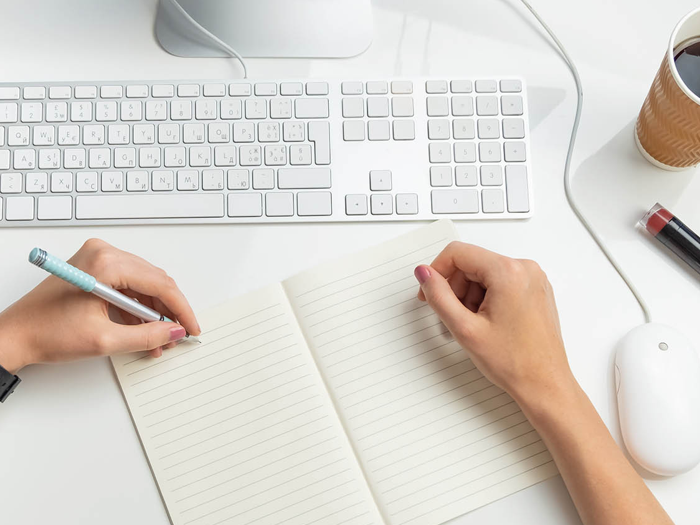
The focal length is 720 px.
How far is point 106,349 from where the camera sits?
598 millimetres

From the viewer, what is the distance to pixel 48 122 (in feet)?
2.21

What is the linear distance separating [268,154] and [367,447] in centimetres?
29

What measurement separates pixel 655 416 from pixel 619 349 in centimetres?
7

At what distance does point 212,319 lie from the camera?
66 centimetres

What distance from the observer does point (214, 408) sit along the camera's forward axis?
632mm

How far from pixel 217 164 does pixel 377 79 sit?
0.60 ft

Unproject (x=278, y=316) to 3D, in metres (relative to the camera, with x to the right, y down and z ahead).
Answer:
(-0.07, 0.05, 0.67)

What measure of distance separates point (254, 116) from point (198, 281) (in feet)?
0.56

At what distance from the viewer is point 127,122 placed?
0.68m

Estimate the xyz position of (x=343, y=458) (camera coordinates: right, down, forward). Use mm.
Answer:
(-7, 170, 637)

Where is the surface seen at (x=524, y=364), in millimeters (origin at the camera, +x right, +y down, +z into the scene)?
(145, 86, 639)

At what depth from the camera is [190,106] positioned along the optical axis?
695 millimetres

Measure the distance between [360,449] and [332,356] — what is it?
0.08 m

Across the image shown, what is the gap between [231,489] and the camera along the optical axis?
2.02ft

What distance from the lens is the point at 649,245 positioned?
0.74 m

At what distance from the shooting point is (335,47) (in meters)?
0.75

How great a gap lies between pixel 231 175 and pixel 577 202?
0.34m
